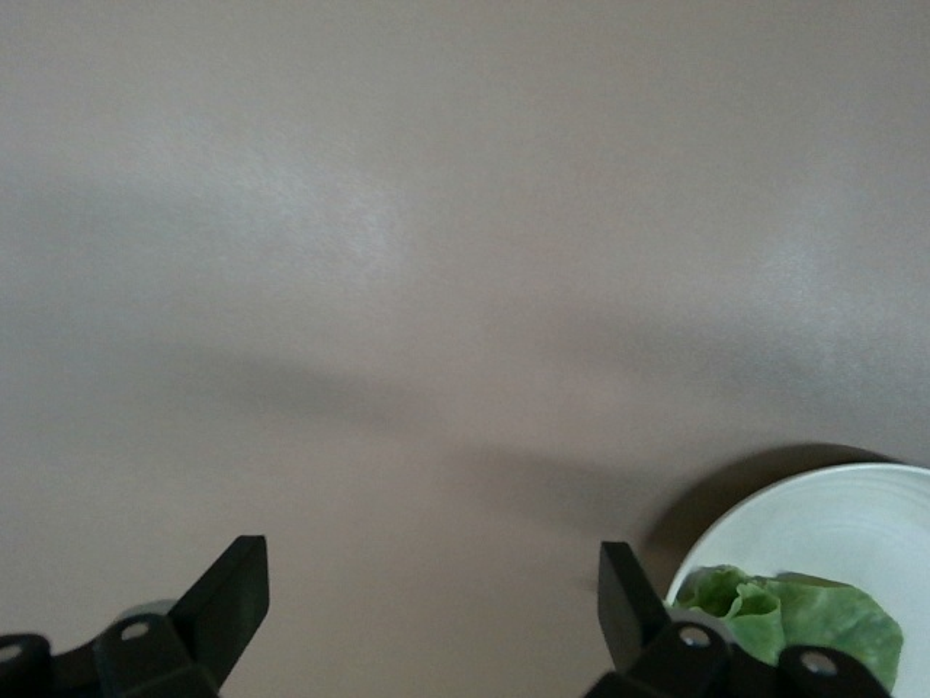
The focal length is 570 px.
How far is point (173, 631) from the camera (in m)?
0.11
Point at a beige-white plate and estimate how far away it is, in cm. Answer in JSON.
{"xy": [850, 524], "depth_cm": 28.9}
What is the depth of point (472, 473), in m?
0.31
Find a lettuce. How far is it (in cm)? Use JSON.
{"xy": [770, 614], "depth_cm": 28.0}
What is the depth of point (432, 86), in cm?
28.2
